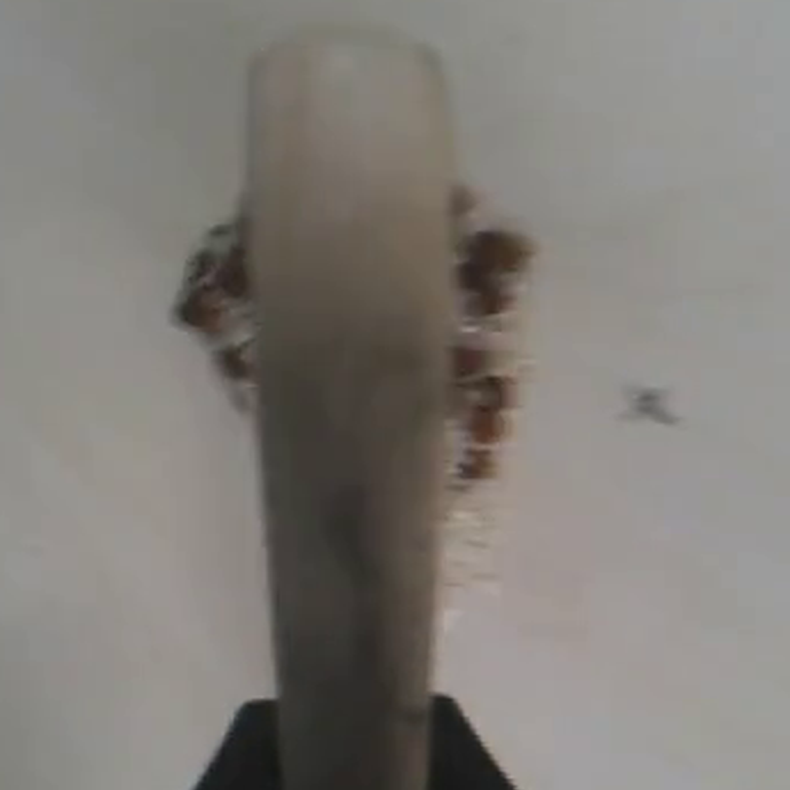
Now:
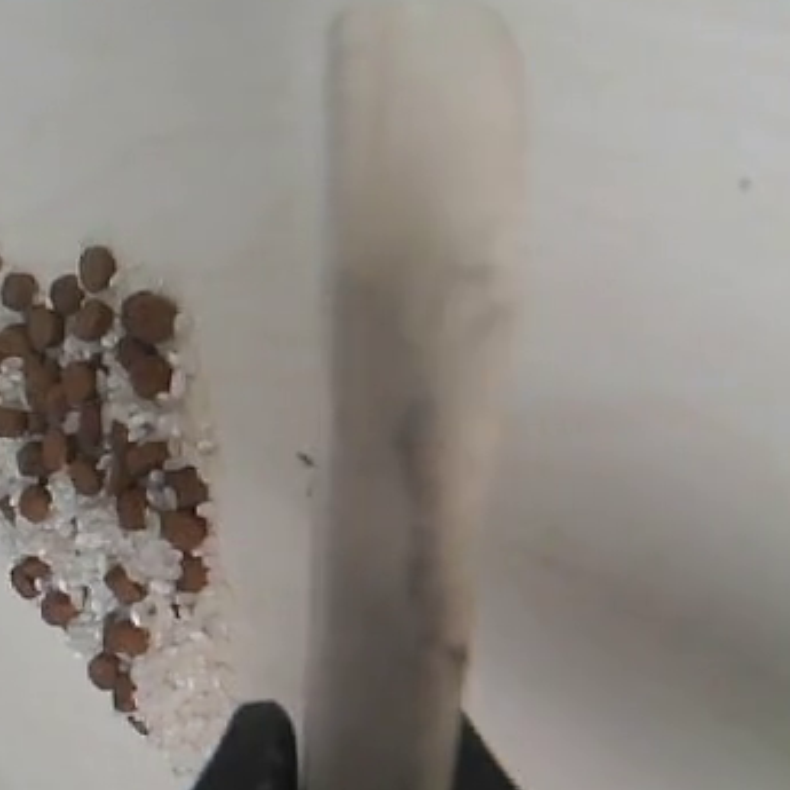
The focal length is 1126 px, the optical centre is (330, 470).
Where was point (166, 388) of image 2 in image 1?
[506, 312]
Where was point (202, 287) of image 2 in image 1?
[579, 241]
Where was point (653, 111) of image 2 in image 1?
out of view
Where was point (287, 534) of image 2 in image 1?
[592, 449]
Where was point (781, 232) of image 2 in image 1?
out of view
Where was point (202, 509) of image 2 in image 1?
[506, 416]
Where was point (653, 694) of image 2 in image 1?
out of view
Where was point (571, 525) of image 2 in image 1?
out of view
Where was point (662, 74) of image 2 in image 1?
out of view
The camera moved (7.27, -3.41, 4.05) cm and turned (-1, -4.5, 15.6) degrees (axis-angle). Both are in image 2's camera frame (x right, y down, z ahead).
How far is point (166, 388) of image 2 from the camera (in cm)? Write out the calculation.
Match in image 1: (506, 312)
Lens distortion: small
With the camera's turn undone = (506, 312) rotated by (1, 4.5, -15.6) degrees = (545, 235)
Disparity in x = 545 − 166 = 379 px
Pixels from centre = 545 − 330 = 215 px
Depth = (focal length × move right − pixels from centre × move ahead) / disparity = (1126 × 7.27 − 215 × 4.05) / 379 = (8186.02 − 870.75) / 379 = 7315.27 / 379 = 19.3 cm
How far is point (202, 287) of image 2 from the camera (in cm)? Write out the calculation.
Match in image 1: (579, 241)
Lens distortion: small
With the camera's turn undone = (579, 241) rotated by (1, 4.5, -15.6) degrees = (598, 144)
Disparity in x = 598 − 202 = 396 px
Pixels from centre = 598 − 330 = 268 px
Depth = (focal length × move right − pixels from centre × move ahead) / disparity = (1126 × 7.27 − 268 × 4.05) / 396 = (8186.02 − 1085.4) / 396 = 7100.62 / 396 = 17.9 cm
